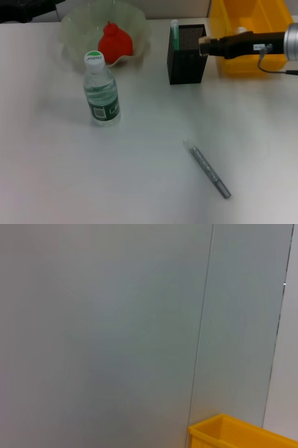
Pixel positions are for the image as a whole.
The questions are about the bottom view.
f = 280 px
sensor-to-spot at pixel (x=131, y=426) distance ... 47 centimetres.
distance camera to the trash can at (x=233, y=431) ... 65 centimetres.
depth at the spot at pixel (x=198, y=391) ... 59 centimetres.
the spot at pixel (x=263, y=235)/the spot at pixel (x=182, y=268) farther from lens ... The spot at pixel (x=263, y=235).
the spot at pixel (x=194, y=234)/the spot at pixel (x=27, y=434) farther from lens ... The spot at pixel (x=194, y=234).
the spot at pixel (x=253, y=275) observed depth ... 68 centimetres.
point-to-point distance the trash can at (x=233, y=431)–the spot at pixel (x=27, y=434) ... 47 centimetres.
